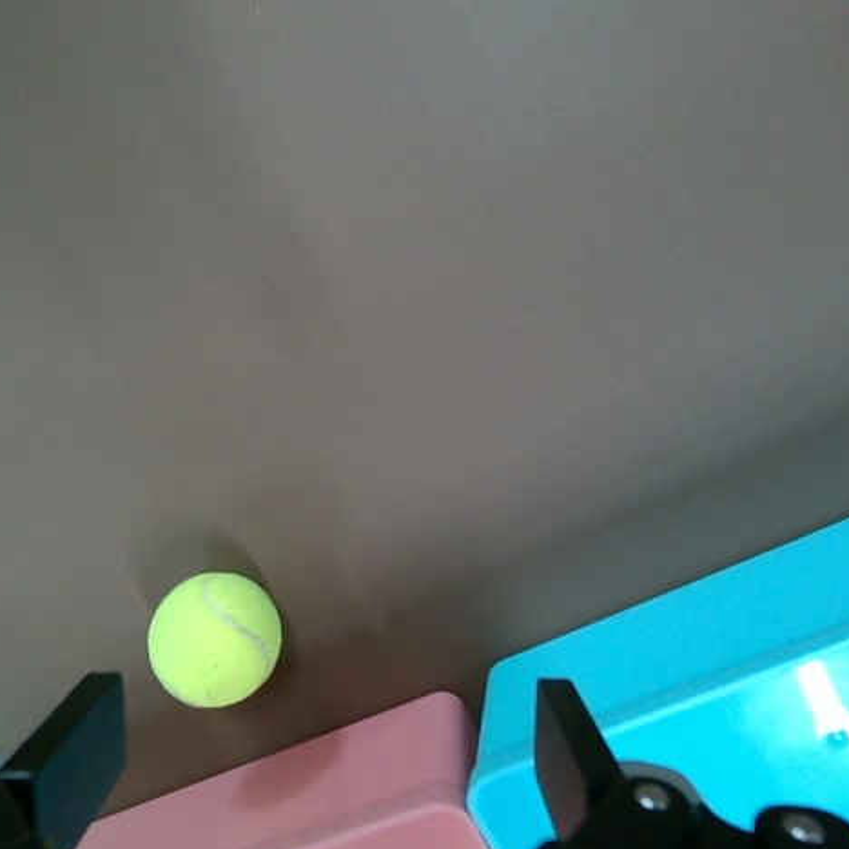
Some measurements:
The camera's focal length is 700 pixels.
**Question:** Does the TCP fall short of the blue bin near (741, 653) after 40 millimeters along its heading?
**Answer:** Yes

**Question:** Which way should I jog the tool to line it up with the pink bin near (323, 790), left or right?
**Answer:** Left

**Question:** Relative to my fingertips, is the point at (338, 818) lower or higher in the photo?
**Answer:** Lower

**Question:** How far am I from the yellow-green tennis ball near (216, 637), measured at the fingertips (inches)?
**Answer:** 7.6 inches

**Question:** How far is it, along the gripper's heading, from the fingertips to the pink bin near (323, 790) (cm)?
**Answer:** 15.8 centimeters

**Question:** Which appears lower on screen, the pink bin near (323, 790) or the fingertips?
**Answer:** The pink bin near (323, 790)

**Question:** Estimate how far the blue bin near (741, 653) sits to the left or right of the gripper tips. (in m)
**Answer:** Right 0.151 meters

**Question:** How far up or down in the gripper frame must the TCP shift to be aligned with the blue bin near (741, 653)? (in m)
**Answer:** Down 0.036 meters

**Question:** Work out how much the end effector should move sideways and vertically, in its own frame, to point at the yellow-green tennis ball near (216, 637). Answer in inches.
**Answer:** Left 2.7 inches, then down 2.3 inches

